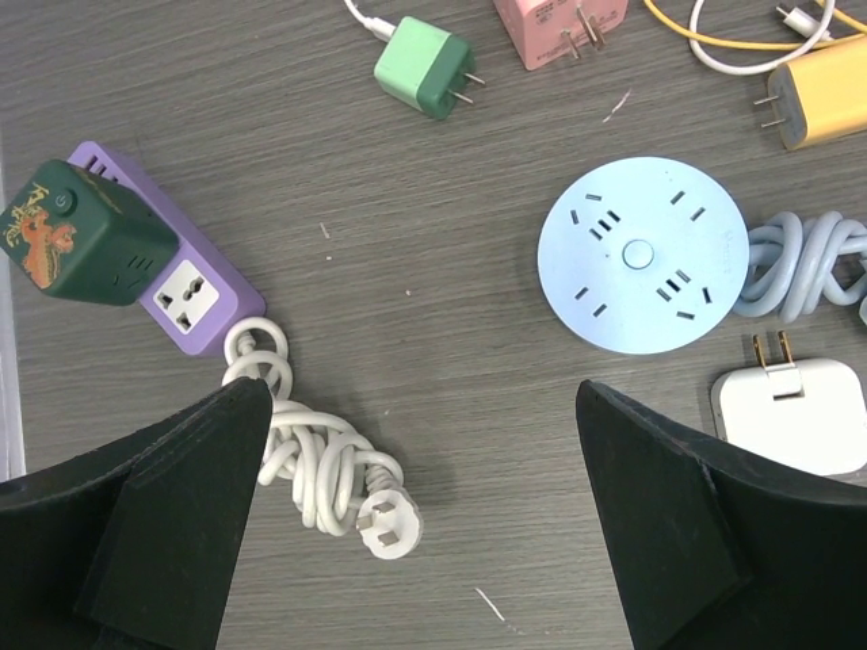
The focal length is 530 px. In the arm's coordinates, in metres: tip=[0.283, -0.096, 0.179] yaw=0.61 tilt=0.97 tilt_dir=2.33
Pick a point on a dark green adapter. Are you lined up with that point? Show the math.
Dark green adapter: pixel (83, 236)
Where the gripper would land if it went straight down: (482, 382)
Gap right in the image ≈ -0.190 m
Gap up in the image ≈ 0.073 m
Image right, in the arm's axes = (cos(yaw), sin(yaw)) = (cos(0.61), sin(0.61)) = (0.820, 0.573)
Image up, in the arm's axes = (-sin(yaw), cos(yaw)) = (-0.573, 0.820)
Move = gap right × image right + gap up × image up = -0.190 × (0.820, 0.573) + 0.073 × (-0.573, 0.820) = (-0.198, -0.049) m
New position = tip + move = (0.283, -0.096) + (-0.198, -0.049) = (0.085, -0.145) m
Length of the move = √((-0.198)² + (-0.049)²) = 0.204 m
Lined up (within 0.02 m)? 0.204 ≥ 0.02, so no
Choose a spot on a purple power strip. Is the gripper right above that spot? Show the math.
Purple power strip: pixel (239, 301)
Where the gripper would land if it went straight down: (482, 382)
Gap right in the image ≈ -0.139 m
Gap up in the image ≈ 0.046 m
Image right, in the arm's axes = (cos(yaw), sin(yaw)) = (cos(0.61), sin(0.61)) = (0.820, 0.573)
Image up, in the arm's axes = (-sin(yaw), cos(yaw)) = (-0.573, 0.820)
Move = gap right × image right + gap up × image up = -0.139 × (0.820, 0.573) + 0.046 × (-0.573, 0.820) = (-0.140, -0.042) m
New position = tip + move = (0.283, -0.096) + (-0.140, -0.042) = (0.143, -0.138) m
Length of the move = √((-0.140)² + (-0.042)²) = 0.146 m
Lined up (within 0.02 m)? 0.146 ≥ 0.02, so no
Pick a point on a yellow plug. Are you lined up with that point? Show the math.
Yellow plug: pixel (817, 91)
Where the gripper would land if it went straight down: (482, 382)
Gap right in the image ≈ 0.167 m
Gap up in the image ≈ 0.141 m
Image right, in the arm's axes = (cos(yaw), sin(yaw)) = (cos(0.61), sin(0.61)) = (0.820, 0.573)
Image up, in the arm's axes = (-sin(yaw), cos(yaw)) = (-0.573, 0.820)
Move = gap right × image right + gap up × image up = 0.167 × (0.820, 0.573) + 0.141 × (-0.573, 0.820) = (0.056, 0.211) m
New position = tip + move = (0.283, -0.096) + (0.056, 0.211) = (0.339, 0.115) m
Length of the move = √(0.056² + 0.211²) = 0.218 m
Lined up (within 0.02 m)? 0.218 ≥ 0.02, so no
